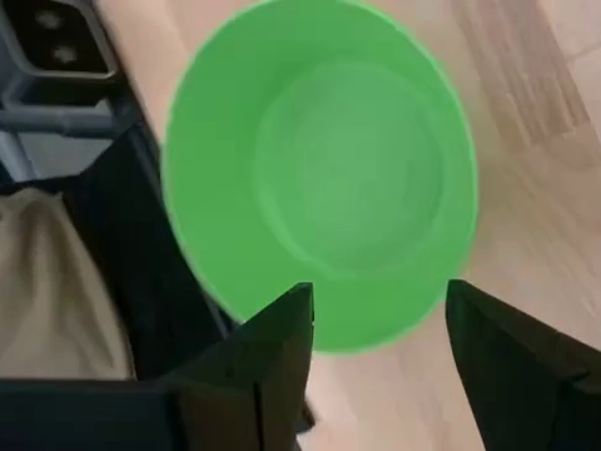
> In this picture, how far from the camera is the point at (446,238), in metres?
0.145 m, roughly.
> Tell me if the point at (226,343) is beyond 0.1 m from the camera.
Nope
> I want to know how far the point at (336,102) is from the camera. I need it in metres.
Estimated at 0.160 m.
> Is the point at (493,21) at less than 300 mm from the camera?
Yep
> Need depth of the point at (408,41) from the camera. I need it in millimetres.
The point at (408,41) sits about 121 mm away.
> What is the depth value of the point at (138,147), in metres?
It's 0.226 m away.
